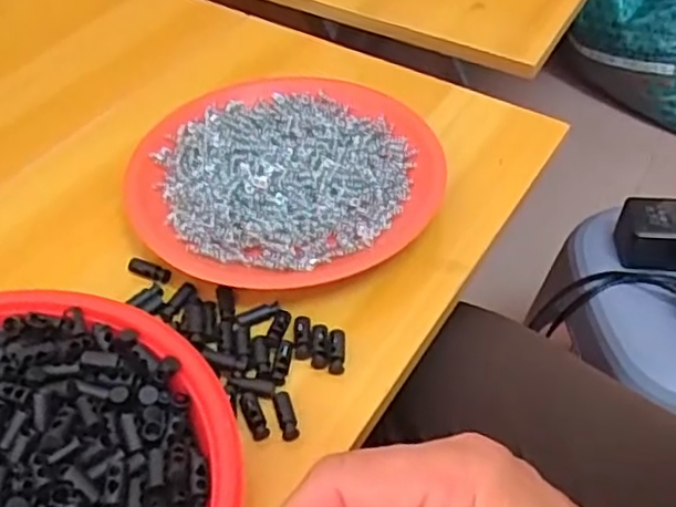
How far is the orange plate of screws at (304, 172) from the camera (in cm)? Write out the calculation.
Edge pixels: (123, 184), (446, 184)
Physical span ≈ 20.8 cm
Apparent span = 446 − 123 = 323 px
Focal length ≈ 740 px
Distance = focal length × physical span ÷ apparent span = 740 × 20.8 ÷ 323 = 47.7 cm
